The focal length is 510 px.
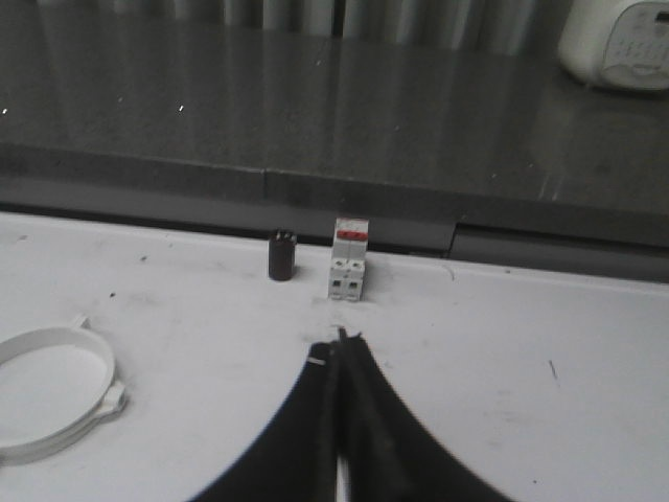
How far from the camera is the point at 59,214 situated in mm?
642

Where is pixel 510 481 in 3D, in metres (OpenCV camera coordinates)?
(0.135, 0.183, 0.391)

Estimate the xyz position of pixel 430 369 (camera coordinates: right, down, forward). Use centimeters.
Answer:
(9.2, 12.1, 47.9)

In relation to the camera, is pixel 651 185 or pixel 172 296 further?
pixel 651 185

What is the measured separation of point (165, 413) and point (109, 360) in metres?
0.069

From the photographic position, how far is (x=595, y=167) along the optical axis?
0.650 m

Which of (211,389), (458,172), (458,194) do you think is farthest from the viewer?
(458,172)

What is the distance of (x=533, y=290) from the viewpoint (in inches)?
23.29

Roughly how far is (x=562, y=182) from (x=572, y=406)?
0.269 meters

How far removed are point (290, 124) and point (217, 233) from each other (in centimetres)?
17.7

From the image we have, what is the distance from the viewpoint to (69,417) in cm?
41.0

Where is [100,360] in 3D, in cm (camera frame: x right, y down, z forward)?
(-20.5, 10.8, 46.2)

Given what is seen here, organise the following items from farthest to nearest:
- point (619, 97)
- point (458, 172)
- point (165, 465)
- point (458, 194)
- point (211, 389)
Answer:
point (619, 97)
point (458, 172)
point (458, 194)
point (211, 389)
point (165, 465)

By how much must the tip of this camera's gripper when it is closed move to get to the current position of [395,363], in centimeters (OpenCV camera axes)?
(5.7, 8.4, 36.5)

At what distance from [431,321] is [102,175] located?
403mm

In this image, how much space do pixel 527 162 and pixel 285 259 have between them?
33.2 cm

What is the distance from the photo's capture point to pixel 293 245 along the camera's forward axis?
552 mm

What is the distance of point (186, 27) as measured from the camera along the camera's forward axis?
3.481ft

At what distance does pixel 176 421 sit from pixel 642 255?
53.9cm

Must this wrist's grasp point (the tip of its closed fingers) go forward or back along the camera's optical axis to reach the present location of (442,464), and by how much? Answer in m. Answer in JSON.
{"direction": "back", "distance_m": 0.048}

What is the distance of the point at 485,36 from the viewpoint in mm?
1124

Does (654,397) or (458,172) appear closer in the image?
(654,397)

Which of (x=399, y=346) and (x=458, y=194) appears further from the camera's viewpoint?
(x=458, y=194)

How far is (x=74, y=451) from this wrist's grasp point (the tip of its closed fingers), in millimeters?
356

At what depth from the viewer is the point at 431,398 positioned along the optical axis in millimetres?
451

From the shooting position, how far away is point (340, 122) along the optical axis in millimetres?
712

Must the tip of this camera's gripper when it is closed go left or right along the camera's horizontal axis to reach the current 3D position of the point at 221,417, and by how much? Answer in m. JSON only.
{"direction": "left", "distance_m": 0.092}
